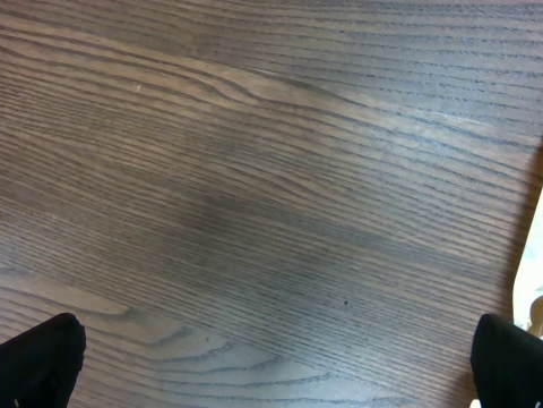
- What is the true 3D distance from the point at (x=362, y=71) to the point at (x=183, y=291)?
- 169 millimetres
- What is the true 3D distance from the point at (x=529, y=286) to the point at (x=33, y=82)?
- 319 millimetres
- What is the true 3D distance from the point at (x=416, y=337) to the point at (x=391, y=103)?
- 135 millimetres
- Camera-to-point at (x=183, y=291) range?
- 233 millimetres
- Say the depth of the point at (x=391, y=103).
- 199 millimetres
